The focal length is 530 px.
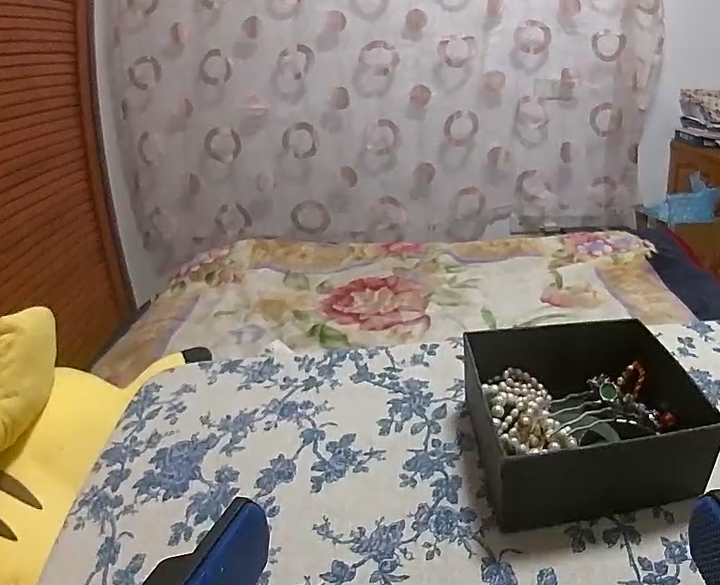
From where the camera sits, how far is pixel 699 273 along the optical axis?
1.165 metres

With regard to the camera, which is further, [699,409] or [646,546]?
[699,409]

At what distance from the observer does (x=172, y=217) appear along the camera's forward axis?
7.216 feet

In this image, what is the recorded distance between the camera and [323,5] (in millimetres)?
1874

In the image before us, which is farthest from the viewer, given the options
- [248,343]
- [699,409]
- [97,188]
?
[97,188]

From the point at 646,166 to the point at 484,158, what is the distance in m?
0.759

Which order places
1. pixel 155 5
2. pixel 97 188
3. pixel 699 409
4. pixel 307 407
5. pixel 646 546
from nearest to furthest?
pixel 646 546 → pixel 699 409 → pixel 307 407 → pixel 97 188 → pixel 155 5

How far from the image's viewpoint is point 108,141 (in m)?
2.002

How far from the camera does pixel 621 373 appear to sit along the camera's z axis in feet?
1.120

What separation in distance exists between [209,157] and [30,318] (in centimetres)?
169.5

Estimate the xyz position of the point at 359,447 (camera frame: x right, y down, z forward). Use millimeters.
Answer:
(-2, 101, 336)

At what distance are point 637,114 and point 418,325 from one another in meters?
1.598

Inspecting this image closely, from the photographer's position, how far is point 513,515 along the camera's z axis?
0.244 metres

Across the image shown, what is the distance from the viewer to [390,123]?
2054 millimetres

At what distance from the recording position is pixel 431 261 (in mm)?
1395

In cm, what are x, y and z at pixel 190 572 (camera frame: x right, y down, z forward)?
(-3.3, 4.9, 8.3)

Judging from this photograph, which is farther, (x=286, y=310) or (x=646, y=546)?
(x=286, y=310)

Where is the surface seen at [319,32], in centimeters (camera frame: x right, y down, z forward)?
(-20.5, -103.1, 191.5)

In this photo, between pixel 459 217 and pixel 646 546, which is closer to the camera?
pixel 646 546

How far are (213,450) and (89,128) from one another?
1088 mm

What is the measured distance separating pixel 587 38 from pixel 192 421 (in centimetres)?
213.4

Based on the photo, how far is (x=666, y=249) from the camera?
1309 mm

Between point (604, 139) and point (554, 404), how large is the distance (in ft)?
6.621
